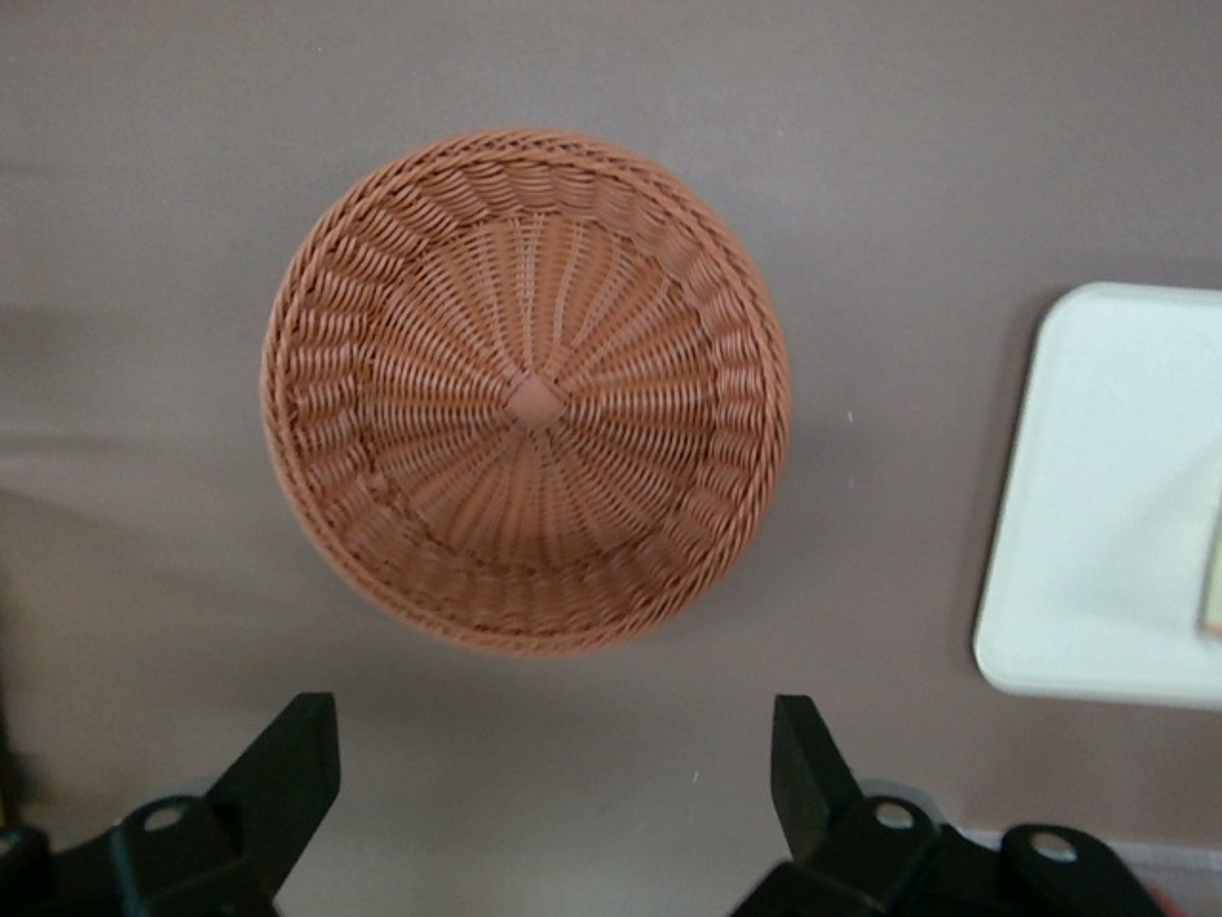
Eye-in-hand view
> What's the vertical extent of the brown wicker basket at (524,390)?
5.9 centimetres
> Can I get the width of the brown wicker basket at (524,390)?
29.0 centimetres
